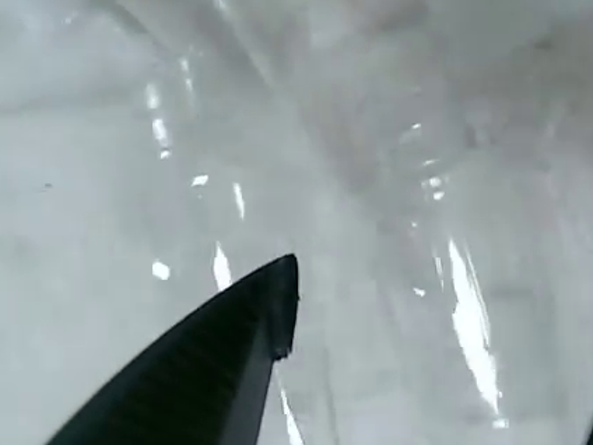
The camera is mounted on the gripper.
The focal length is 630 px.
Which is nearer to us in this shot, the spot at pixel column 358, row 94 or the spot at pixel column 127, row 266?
the spot at pixel column 358, row 94
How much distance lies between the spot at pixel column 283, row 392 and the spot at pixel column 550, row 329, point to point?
about 7.1 centimeters
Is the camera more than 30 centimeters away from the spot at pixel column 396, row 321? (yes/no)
no
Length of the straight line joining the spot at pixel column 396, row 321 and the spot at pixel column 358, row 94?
about 5.8 centimeters
